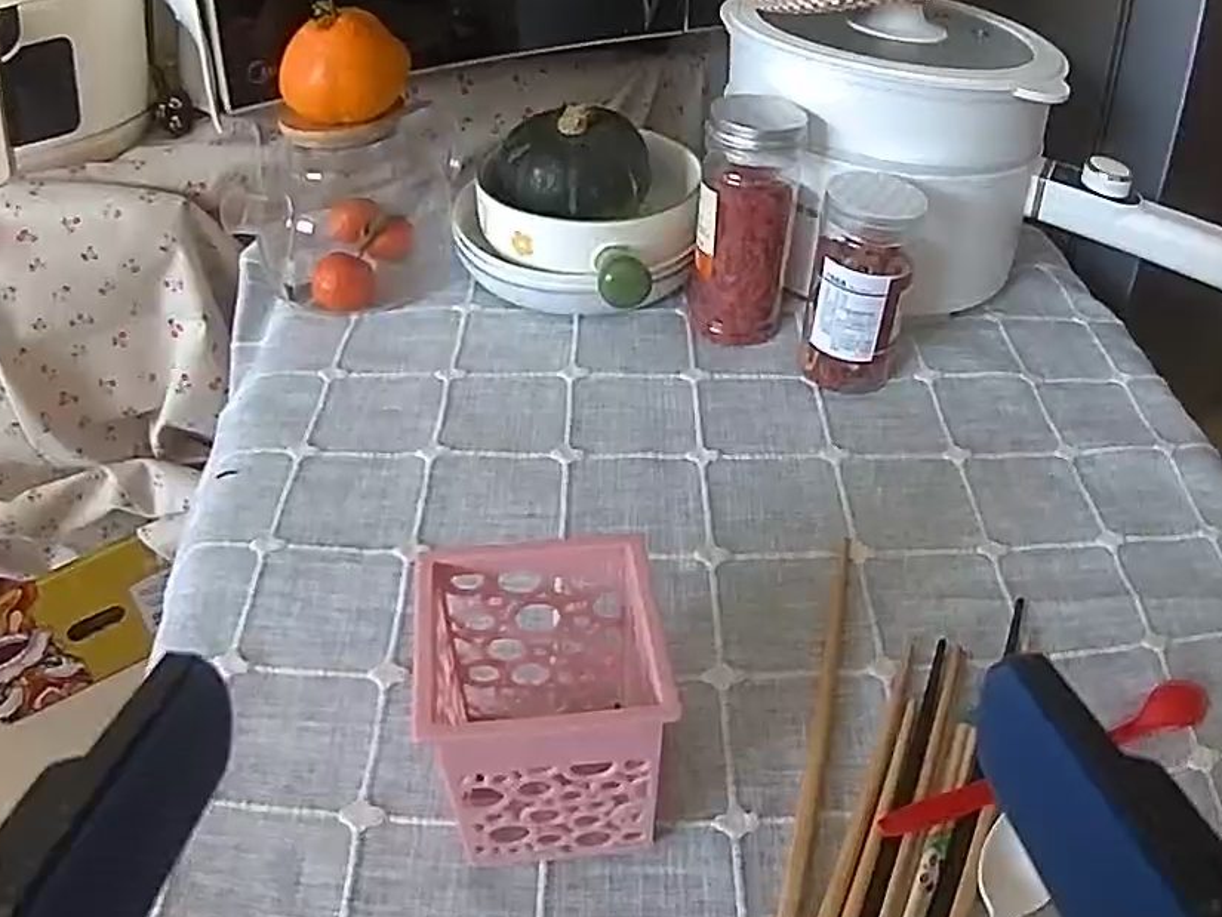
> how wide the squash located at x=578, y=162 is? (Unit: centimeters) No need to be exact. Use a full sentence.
A gripper closing on the squash located at x=578, y=162 needs an opening of about 10 centimetres.
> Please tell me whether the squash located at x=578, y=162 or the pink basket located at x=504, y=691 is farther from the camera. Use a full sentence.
Looking at the squash located at x=578, y=162 and the pink basket located at x=504, y=691, the one further back is the squash.
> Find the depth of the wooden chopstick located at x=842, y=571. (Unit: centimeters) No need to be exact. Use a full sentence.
The camera depth at the wooden chopstick located at x=842, y=571 is 41 centimetres.
